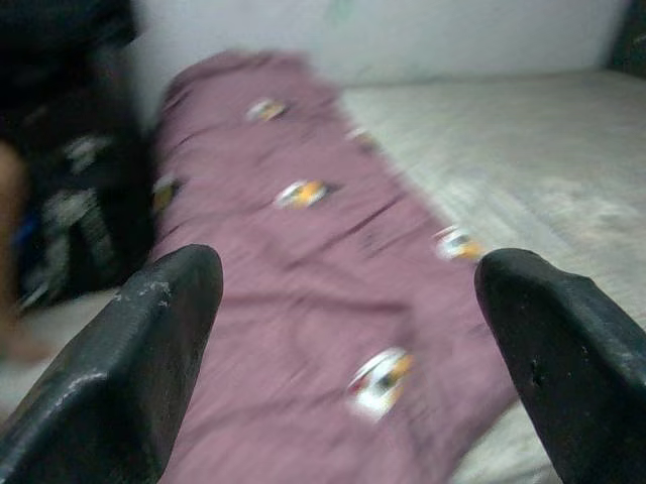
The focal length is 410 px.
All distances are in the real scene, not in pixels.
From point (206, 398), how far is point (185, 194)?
1.516 ft

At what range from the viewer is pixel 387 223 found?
0.71 metres

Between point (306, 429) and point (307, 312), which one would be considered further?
point (307, 312)

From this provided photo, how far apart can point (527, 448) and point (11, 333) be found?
96.2 cm

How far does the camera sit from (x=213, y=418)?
425 mm

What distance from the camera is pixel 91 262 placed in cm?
101.6

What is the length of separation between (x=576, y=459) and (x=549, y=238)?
736 millimetres

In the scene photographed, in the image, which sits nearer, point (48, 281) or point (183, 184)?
point (183, 184)

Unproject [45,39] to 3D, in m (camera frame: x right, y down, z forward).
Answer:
(-0.558, -0.407, 0.815)

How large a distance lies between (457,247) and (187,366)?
0.62 m

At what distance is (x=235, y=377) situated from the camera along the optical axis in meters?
0.46

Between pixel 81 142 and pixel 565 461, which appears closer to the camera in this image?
pixel 565 461

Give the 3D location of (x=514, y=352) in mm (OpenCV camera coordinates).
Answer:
(40, 23, 85)

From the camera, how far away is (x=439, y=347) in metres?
0.44

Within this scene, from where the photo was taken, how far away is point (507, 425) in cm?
43.7

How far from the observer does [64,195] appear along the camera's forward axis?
94.9 centimetres

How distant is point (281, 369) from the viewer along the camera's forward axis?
0.47 metres

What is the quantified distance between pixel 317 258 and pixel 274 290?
94mm

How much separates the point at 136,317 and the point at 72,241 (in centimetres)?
108.1

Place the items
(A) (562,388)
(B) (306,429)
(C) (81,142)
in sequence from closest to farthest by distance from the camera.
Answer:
1. (A) (562,388)
2. (B) (306,429)
3. (C) (81,142)

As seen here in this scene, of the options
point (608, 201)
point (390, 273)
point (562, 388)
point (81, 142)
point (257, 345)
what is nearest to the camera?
point (562, 388)

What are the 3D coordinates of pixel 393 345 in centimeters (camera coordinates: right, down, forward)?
(8.0, 12.1, 48.0)

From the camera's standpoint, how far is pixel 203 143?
0.94 m
